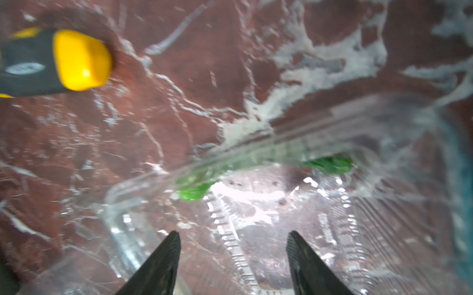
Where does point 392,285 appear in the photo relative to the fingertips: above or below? Below
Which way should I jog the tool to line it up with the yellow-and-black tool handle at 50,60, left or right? Left
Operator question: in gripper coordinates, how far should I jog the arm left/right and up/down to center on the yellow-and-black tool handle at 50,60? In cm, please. Left 11.4 cm, up 8.6 cm
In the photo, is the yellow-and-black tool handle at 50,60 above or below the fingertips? Above
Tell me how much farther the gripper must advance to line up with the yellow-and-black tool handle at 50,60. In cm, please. 5.0 cm
